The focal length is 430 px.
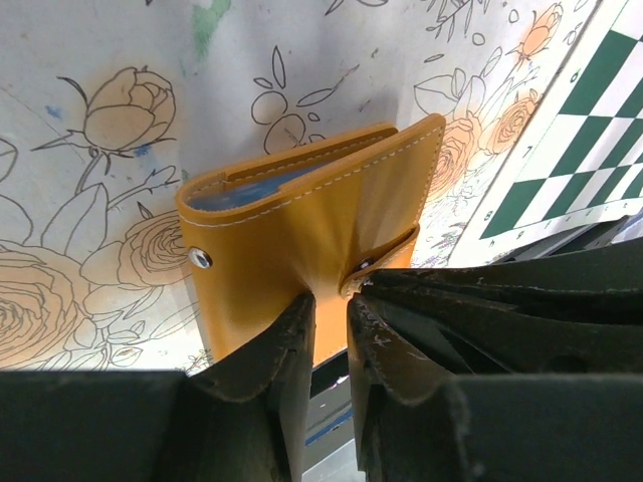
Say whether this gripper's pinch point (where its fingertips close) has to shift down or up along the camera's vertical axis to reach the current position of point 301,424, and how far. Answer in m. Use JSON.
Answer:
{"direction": "down", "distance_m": 0.032}

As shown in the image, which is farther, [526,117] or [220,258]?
[526,117]

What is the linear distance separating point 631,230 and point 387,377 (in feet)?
1.78

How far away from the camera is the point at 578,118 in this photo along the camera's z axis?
21.2 centimetres

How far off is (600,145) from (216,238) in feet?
0.84

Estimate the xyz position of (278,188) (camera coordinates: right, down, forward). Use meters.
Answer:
(-0.010, -0.013, 0.103)

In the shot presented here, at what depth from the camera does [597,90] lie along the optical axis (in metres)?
0.20

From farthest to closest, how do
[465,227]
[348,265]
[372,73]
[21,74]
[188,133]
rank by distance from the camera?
1. [465,227]
2. [348,265]
3. [372,73]
4. [188,133]
5. [21,74]

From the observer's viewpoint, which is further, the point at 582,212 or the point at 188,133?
the point at 582,212

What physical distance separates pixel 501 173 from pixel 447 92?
0.07 metres

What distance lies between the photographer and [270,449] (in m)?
0.07

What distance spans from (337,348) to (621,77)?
0.19m

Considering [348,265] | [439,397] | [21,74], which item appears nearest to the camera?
[439,397]

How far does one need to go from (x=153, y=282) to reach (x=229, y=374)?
5.4 cm

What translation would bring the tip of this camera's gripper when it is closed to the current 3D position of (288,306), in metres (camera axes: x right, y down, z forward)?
(-0.011, -0.001, -0.024)

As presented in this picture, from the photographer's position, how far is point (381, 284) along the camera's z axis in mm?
140

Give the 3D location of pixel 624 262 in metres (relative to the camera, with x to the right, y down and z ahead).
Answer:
(0.061, 0.004, 0.085)

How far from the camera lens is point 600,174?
0.958 feet

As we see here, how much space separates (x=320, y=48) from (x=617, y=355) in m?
0.09

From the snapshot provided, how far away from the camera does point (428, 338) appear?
11.9 centimetres

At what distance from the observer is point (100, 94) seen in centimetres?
8.2

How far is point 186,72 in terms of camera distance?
0.09m

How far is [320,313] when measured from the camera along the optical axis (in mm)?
152

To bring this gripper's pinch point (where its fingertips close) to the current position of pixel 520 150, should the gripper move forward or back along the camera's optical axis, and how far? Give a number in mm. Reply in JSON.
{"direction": "forward", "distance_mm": 48}

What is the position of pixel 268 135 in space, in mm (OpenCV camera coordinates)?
(-13, -27, 110)

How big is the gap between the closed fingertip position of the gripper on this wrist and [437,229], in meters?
0.08
